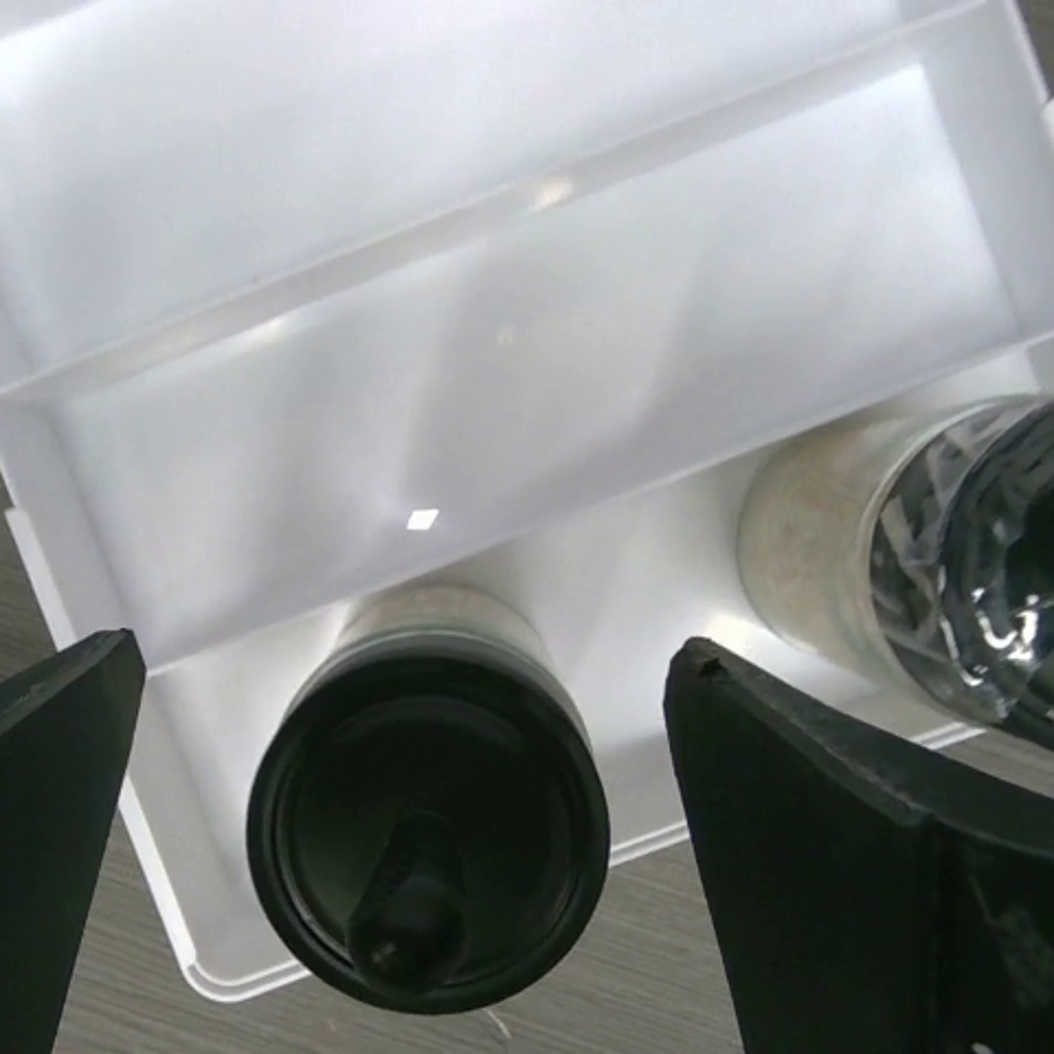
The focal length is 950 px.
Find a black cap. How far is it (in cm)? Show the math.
Pixel: (427, 800)
Endpoints: (255, 885), (596, 772)
Size in the image = sqrt((596 - 255)^2 + (885 - 772)^2) = 359 px
True size ≈ 6.1 cm
Depth = focal length * true size / size in the image = 950 * 6.1 / 359 = 16.1 cm
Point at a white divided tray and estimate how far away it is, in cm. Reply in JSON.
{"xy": [387, 262], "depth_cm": 25.7}
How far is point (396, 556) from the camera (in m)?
0.265
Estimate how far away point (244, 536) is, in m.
0.267
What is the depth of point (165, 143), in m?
0.263
